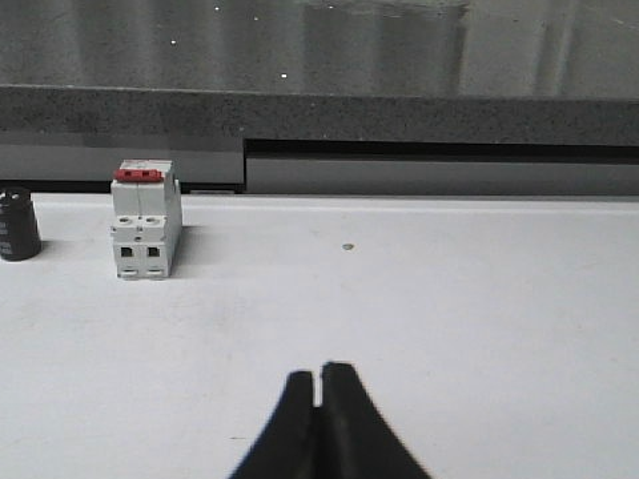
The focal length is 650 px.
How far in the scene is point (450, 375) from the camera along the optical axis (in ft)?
1.253

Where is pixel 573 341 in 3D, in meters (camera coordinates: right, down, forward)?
(0.159, 0.064, 0.414)

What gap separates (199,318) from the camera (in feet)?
1.388

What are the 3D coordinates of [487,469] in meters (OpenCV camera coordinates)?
(0.082, 0.113, 0.324)

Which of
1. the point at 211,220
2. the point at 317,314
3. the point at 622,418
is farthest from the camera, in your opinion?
the point at 211,220

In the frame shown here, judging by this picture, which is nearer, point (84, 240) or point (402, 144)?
point (84, 240)

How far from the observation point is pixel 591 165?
58.7 centimetres

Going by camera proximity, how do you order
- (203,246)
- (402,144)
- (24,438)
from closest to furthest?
(24,438)
(203,246)
(402,144)

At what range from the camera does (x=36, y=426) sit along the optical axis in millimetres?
339

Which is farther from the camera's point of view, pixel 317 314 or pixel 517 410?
pixel 317 314

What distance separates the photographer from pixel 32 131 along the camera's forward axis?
52.9 cm

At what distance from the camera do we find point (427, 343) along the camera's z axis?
40.7 centimetres

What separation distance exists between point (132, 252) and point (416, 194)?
10.42 inches

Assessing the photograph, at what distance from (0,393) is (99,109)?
0.815ft

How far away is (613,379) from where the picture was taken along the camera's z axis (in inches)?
15.13

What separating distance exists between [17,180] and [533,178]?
0.451 metres

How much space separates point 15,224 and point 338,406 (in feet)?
1.398

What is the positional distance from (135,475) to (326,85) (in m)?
0.345

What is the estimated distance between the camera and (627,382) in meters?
0.384

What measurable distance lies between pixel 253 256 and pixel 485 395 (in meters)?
0.202

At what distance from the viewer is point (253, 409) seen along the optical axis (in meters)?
0.355

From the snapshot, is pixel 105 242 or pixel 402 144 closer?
pixel 105 242

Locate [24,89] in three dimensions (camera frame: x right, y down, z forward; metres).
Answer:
(-0.229, -0.116, 0.511)
